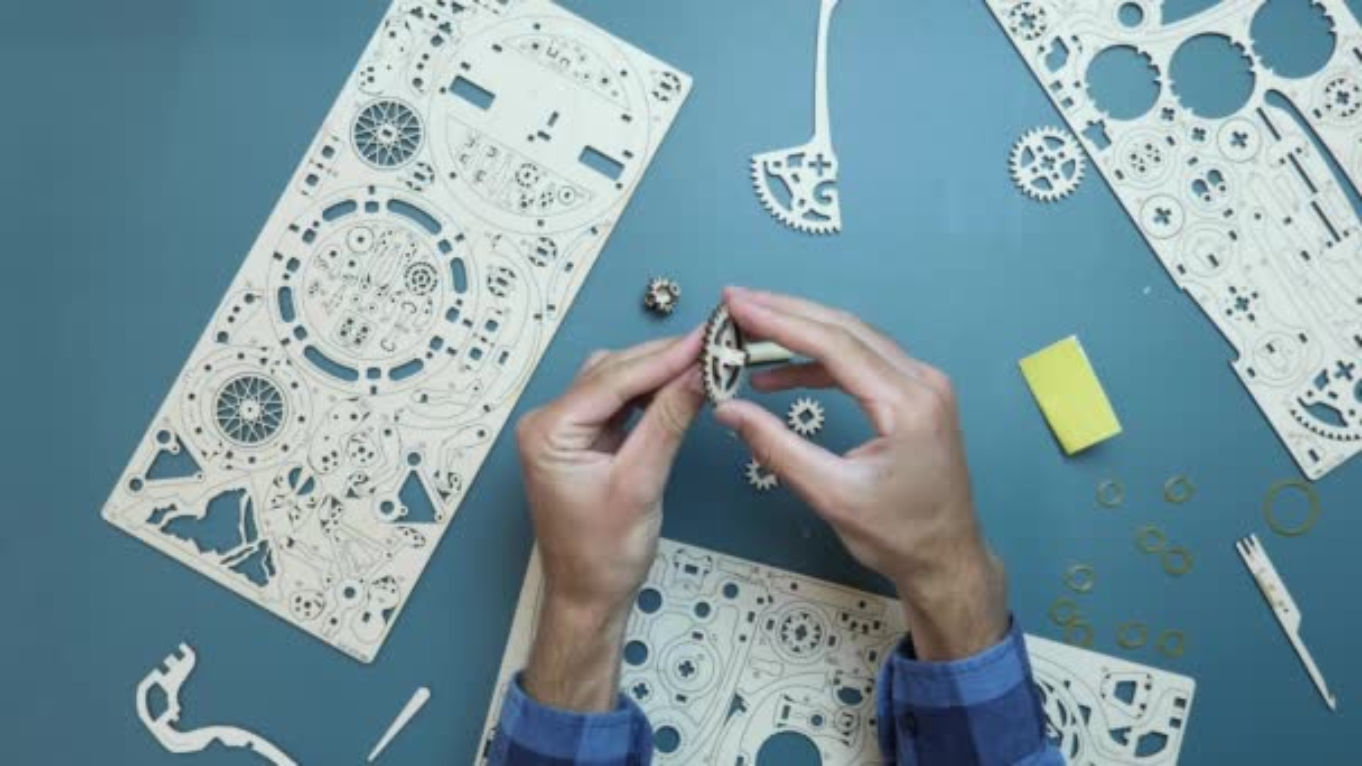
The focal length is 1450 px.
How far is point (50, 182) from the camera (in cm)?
72.6
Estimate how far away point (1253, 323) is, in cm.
71.9
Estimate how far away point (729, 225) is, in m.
0.720
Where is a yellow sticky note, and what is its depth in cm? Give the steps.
Position in the image: (1071, 395)
Edges: (1045, 350), (1096, 442)
Apparent size = √((1096 - 1045)² + (442 - 350)²) = 105 px
Actual size ≈ 5.2 cm
Depth = focal length × actual size / apparent size = 1450 × 5.2 / 105 = 71.8 cm
